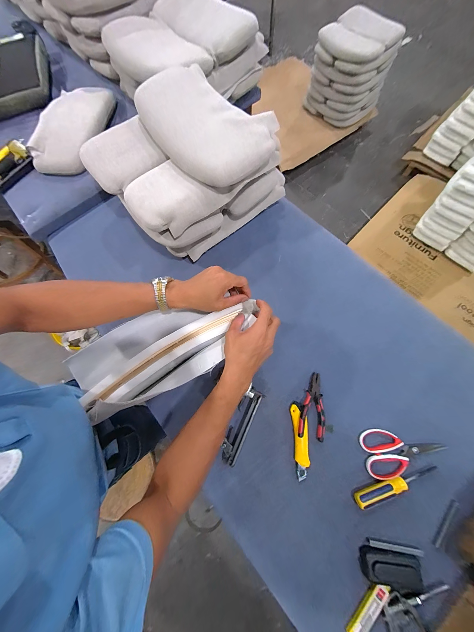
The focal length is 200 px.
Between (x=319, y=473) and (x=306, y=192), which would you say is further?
(x=306, y=192)

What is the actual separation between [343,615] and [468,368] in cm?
61.7

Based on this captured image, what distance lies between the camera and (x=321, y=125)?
165.2cm

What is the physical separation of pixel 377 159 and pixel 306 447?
2.291 metres

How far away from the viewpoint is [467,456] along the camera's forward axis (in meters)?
0.471

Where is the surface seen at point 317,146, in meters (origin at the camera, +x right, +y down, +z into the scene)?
(0.627, -1.316, 1.580)

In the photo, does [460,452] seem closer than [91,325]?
No

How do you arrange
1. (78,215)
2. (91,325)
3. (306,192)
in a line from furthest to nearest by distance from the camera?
(306,192)
(78,215)
(91,325)

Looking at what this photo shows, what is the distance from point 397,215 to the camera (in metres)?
1.377

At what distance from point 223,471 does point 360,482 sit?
12.40 inches

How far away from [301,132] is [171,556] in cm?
292.9

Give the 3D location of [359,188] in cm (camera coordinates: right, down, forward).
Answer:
(98.0, -101.7, 162.6)

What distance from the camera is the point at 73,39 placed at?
902 mm

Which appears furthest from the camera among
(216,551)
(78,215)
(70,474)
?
(216,551)

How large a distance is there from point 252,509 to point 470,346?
27.99 inches

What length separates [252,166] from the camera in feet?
1.613

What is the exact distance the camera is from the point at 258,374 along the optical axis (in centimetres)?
56.4

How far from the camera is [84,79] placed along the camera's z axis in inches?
37.29

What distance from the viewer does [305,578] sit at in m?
0.420

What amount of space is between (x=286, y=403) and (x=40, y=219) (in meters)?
1.020

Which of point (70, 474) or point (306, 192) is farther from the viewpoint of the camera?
point (306, 192)

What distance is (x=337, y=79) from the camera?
145.1 centimetres

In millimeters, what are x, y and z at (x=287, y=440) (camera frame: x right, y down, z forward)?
(125, 306, 499)
